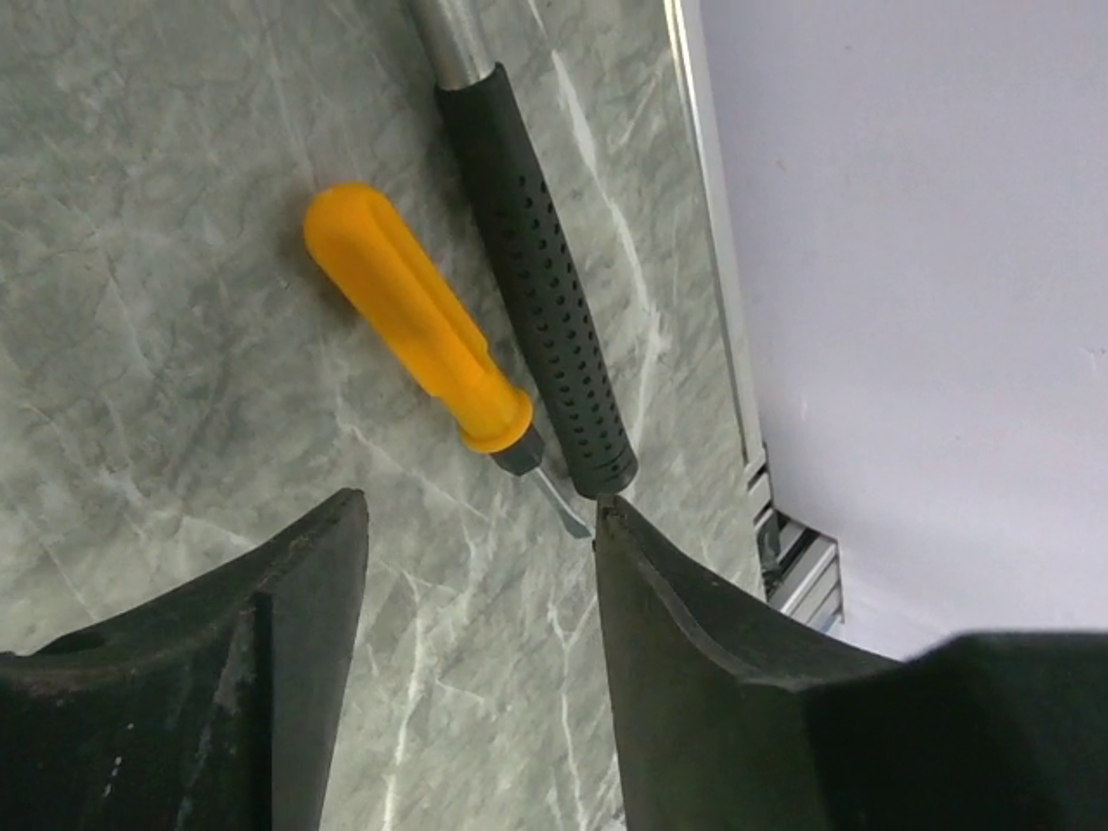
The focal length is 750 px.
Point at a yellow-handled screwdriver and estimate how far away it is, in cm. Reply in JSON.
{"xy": [362, 246], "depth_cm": 14.0}
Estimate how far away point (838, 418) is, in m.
0.331
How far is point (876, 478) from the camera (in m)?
0.341
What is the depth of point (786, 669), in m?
0.064
